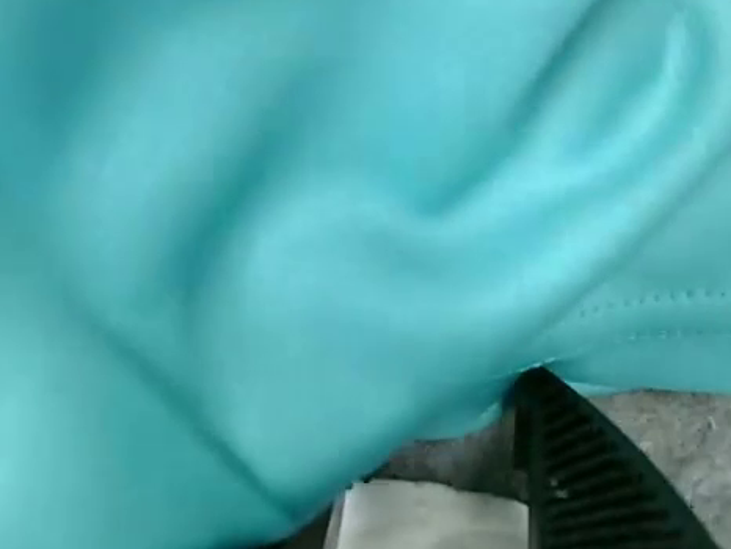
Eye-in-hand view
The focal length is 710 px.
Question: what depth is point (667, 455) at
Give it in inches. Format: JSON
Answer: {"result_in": 5.3}

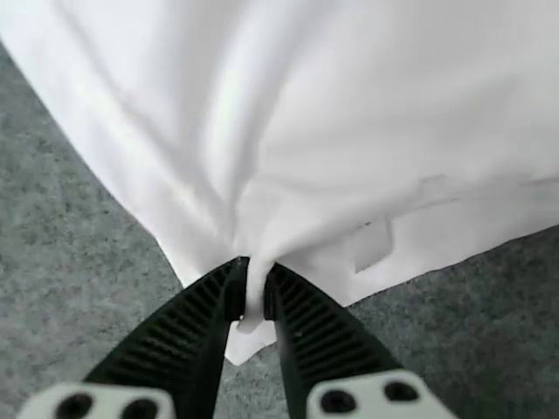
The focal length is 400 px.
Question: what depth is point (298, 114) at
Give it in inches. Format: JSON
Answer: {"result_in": 4.8}

